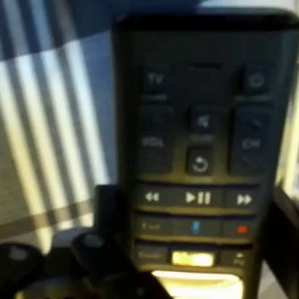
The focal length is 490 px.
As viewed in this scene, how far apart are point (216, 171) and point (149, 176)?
0.76 inches

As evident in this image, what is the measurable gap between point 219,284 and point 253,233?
21mm

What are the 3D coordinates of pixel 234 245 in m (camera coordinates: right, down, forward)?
(0.026, 0.030, 0.154)

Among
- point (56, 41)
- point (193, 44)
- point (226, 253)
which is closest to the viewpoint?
point (193, 44)

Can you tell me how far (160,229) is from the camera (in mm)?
152

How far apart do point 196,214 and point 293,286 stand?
0.110 ft

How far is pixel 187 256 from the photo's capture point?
0.156m

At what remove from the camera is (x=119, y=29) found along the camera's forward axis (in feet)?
0.435

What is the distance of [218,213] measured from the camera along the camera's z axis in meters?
0.150

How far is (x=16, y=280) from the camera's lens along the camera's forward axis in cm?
10.4

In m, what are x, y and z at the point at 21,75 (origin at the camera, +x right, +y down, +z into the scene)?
(-0.054, -0.031, 0.202)

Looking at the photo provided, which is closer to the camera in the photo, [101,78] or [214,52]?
[214,52]

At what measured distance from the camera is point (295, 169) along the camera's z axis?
1.267ft

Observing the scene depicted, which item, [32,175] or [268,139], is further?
[32,175]

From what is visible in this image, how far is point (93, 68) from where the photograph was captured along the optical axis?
0.692 feet

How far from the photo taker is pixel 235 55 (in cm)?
13.3
